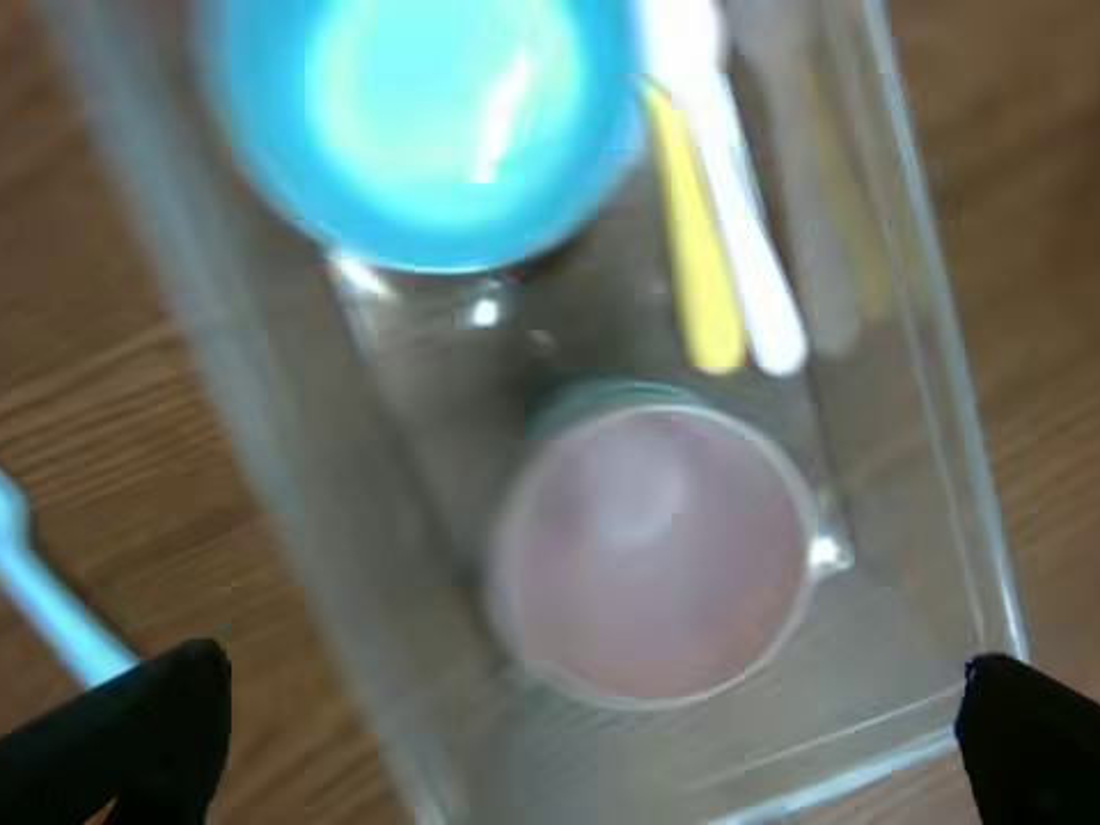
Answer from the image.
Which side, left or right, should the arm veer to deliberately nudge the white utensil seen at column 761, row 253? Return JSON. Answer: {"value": "right"}
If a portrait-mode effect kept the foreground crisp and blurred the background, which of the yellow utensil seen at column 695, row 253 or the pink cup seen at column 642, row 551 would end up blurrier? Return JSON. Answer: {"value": "the yellow utensil"}
